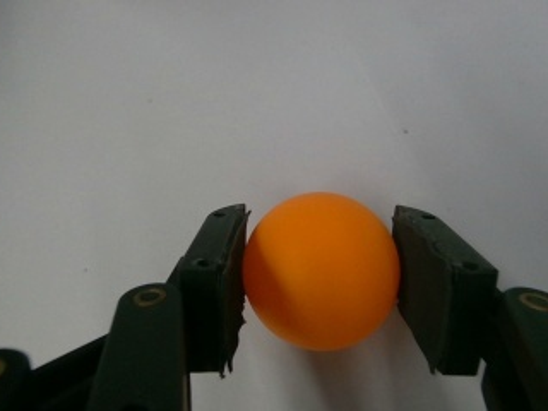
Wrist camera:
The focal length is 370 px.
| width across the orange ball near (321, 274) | 0.035 meters. |
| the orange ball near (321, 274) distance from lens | 0.078 meters. |
